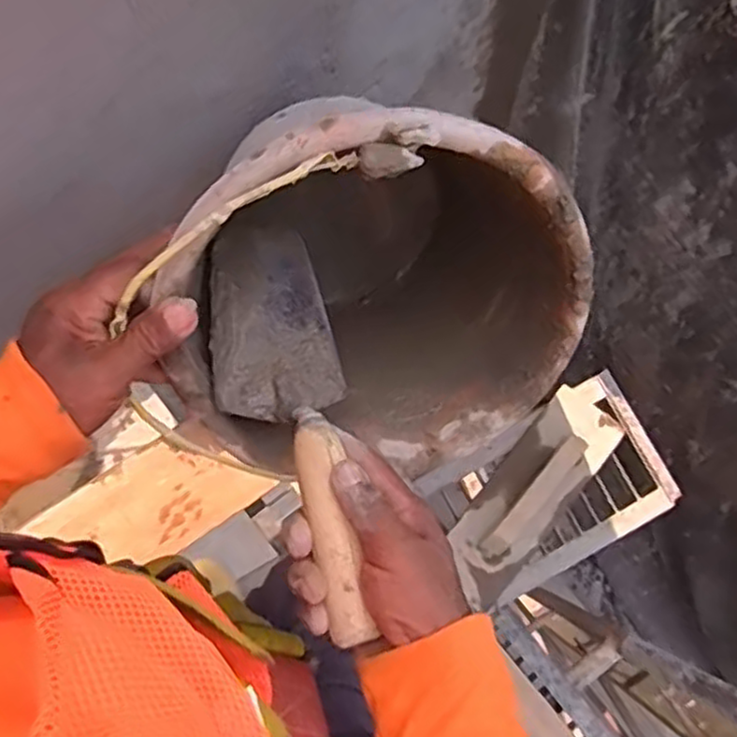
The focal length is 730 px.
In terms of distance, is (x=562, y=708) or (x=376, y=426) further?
(x=562, y=708)

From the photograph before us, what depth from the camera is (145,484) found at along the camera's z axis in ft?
4.262

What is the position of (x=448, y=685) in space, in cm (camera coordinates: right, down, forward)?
(4.0, 15.9, 36.7)

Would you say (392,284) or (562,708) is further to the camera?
(562,708)

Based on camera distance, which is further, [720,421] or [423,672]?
[720,421]

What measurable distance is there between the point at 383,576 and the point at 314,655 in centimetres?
17.6

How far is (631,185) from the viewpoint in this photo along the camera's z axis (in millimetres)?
1390

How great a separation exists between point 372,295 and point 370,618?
0.336 metres

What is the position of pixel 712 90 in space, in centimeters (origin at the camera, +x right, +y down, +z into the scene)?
(49.1, -39.7, 104.3)

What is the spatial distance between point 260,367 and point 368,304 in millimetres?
198

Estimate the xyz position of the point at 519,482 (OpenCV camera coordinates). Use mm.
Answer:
(259, 195, 1254)

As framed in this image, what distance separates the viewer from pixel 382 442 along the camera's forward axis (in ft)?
1.842

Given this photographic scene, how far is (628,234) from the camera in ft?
4.905

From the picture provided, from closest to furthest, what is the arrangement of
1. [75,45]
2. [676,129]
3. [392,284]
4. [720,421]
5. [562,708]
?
1. [75,45]
2. [392,284]
3. [676,129]
4. [562,708]
5. [720,421]

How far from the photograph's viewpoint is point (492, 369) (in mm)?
566

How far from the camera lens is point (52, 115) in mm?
462

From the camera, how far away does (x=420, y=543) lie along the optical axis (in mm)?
392

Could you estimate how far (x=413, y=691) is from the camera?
1.226 feet

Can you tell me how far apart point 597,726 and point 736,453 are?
2.451 feet

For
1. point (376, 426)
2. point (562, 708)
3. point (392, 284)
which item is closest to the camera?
point (376, 426)

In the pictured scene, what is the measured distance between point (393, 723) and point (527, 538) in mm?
903

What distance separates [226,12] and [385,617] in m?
0.391

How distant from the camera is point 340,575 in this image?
403mm
